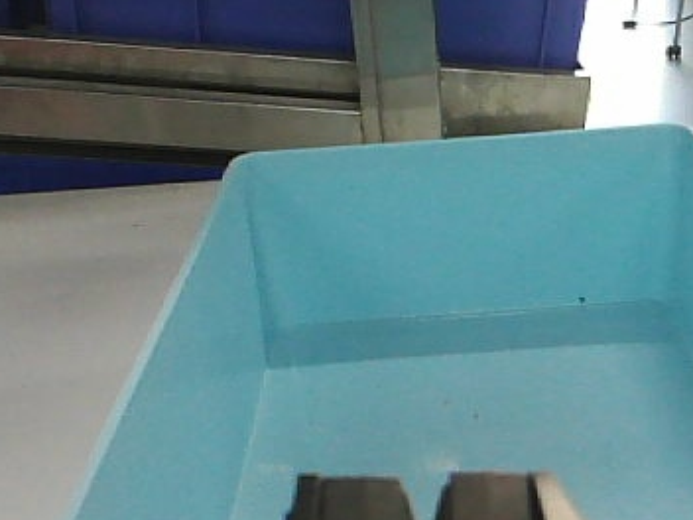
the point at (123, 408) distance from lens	30.9 cm
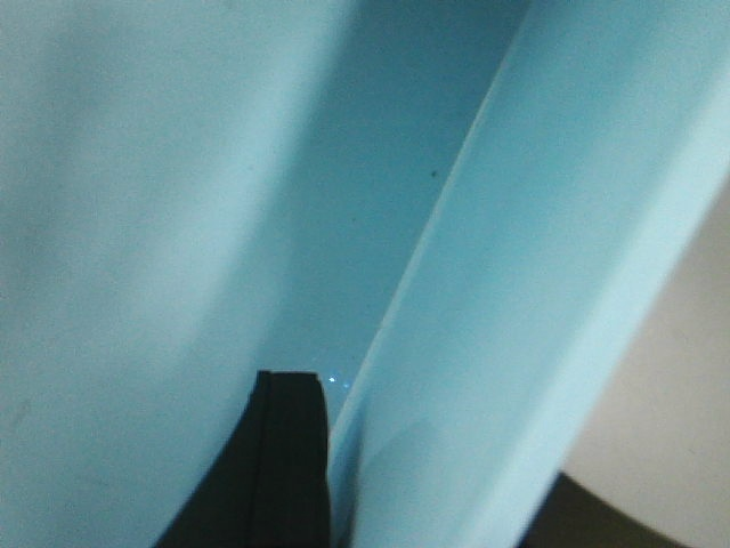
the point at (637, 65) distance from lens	8.4 cm
